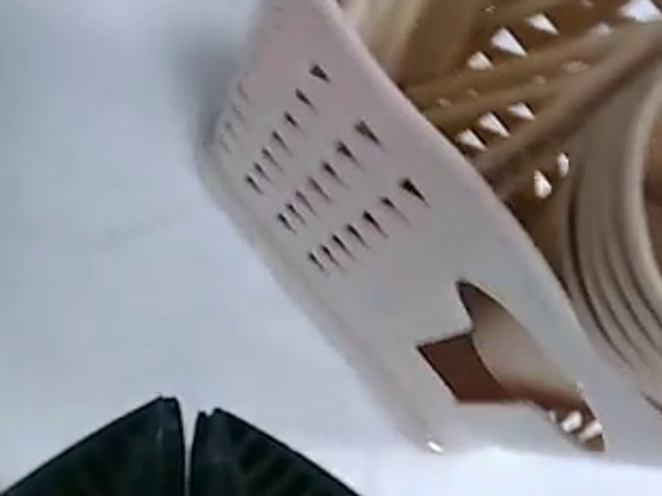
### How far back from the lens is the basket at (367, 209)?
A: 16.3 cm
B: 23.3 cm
B

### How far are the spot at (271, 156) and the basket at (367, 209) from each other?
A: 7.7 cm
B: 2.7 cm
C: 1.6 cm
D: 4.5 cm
D

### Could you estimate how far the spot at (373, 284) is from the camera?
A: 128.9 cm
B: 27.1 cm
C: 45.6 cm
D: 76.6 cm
B

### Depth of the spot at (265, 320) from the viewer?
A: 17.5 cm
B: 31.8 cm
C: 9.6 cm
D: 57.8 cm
B

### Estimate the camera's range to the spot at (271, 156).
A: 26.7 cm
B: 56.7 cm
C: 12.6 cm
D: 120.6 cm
A

